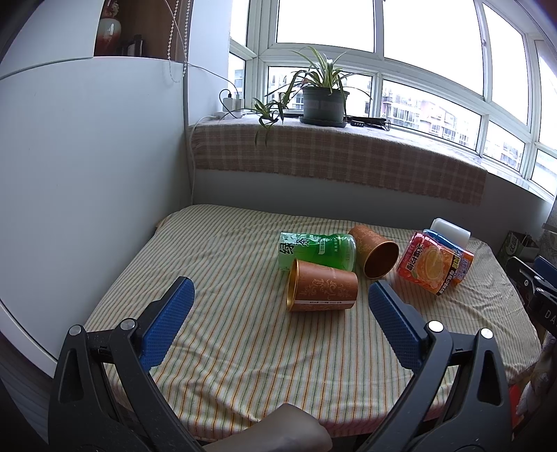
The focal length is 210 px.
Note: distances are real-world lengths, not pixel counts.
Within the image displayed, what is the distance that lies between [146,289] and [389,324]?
341 millimetres

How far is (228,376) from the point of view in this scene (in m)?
0.19

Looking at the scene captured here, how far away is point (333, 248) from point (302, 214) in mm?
312

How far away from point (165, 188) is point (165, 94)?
256mm

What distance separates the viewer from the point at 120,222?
0.36 metres

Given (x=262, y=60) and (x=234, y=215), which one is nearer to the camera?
(x=234, y=215)

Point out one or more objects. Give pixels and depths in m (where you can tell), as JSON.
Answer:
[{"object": "striped tablecloth", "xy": [243, 348], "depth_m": 0.225}, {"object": "orange printed cup", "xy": [370, 244], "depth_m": 0.318}, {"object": "brown patterned cup", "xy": [323, 290], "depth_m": 0.246}, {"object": "white wall panel", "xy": [87, 195]}, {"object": "green cup", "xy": [315, 250], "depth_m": 0.316}]

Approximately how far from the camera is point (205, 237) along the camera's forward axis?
414mm

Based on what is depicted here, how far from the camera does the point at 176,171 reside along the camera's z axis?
55.3 centimetres

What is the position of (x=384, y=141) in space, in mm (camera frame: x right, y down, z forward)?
(271, -203, 480)

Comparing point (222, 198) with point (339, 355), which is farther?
point (222, 198)

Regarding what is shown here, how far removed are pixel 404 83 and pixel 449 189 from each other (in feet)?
2.96

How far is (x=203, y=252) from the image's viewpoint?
373 mm

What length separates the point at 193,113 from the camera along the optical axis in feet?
1.82

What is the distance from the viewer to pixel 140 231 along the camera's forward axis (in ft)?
1.44

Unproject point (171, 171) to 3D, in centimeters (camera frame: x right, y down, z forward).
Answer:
(-29.8, -13.4, 53.1)

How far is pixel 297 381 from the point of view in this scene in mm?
188

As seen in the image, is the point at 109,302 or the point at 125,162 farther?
the point at 125,162
